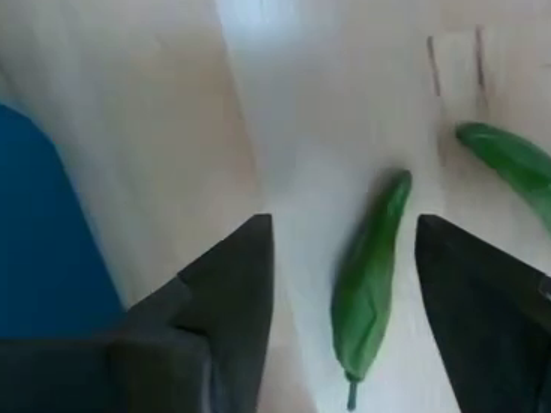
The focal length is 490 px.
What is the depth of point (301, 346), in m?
0.136
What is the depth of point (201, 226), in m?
0.125
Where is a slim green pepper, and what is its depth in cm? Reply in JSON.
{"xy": [370, 286], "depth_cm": 12.0}
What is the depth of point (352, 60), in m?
0.107
